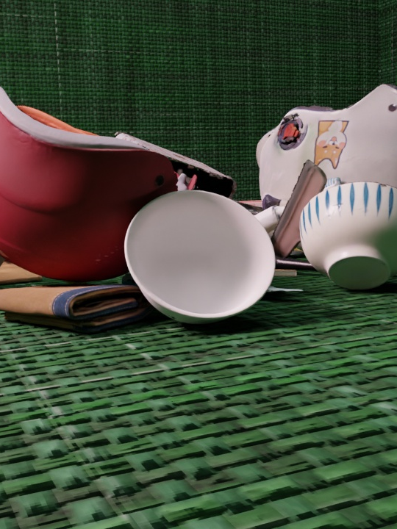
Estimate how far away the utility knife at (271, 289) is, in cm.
66.4
